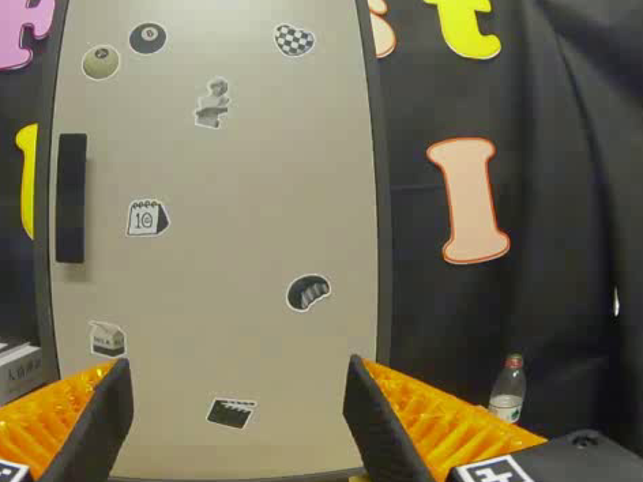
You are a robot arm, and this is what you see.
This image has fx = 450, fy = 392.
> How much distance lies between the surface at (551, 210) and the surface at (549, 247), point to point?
3.8 inches
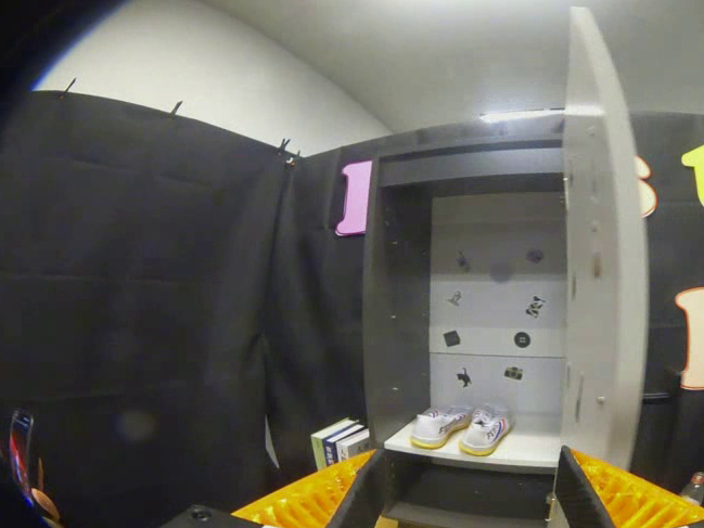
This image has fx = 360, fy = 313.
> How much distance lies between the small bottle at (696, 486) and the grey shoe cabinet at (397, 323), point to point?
31.3 inches
